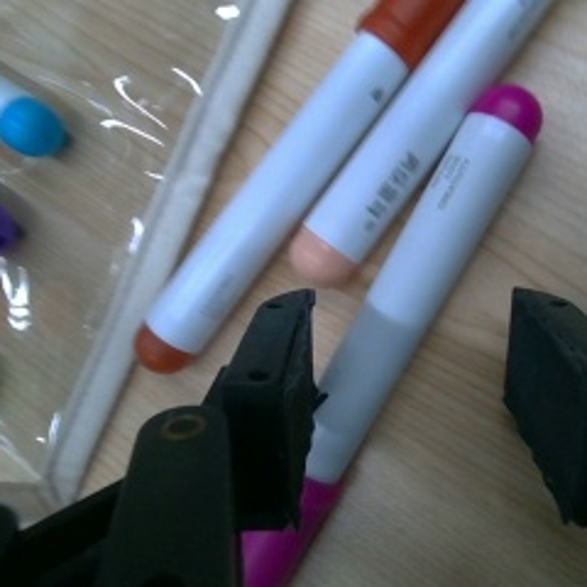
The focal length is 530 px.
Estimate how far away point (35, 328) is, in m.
0.14
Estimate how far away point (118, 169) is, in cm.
14.2
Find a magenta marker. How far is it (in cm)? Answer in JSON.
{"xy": [490, 147], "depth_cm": 10.5}
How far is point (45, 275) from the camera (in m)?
0.14
